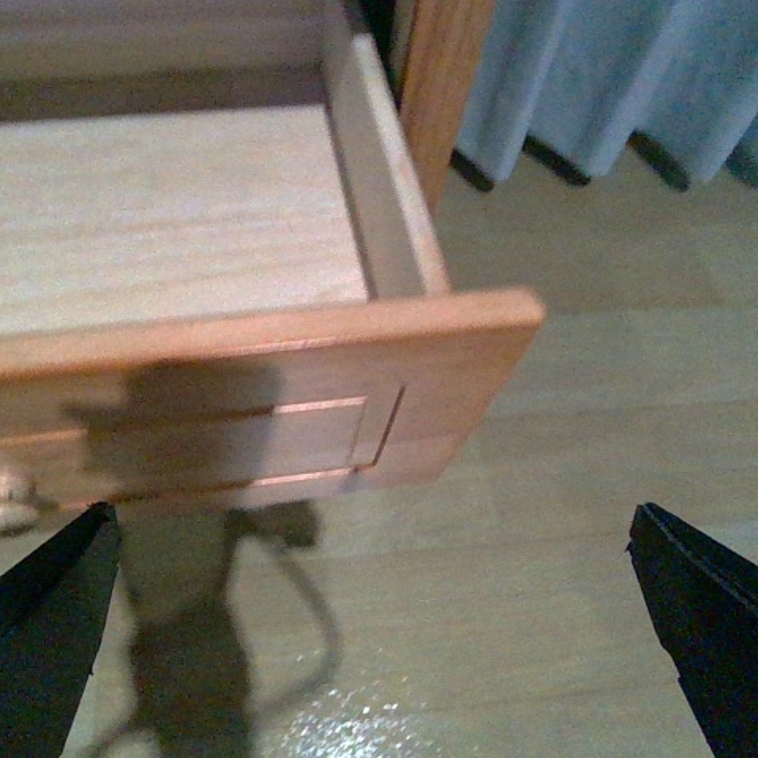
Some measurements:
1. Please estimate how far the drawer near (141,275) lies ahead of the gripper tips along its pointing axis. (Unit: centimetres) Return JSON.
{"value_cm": 23.6}
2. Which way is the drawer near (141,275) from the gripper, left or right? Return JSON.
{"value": "left"}
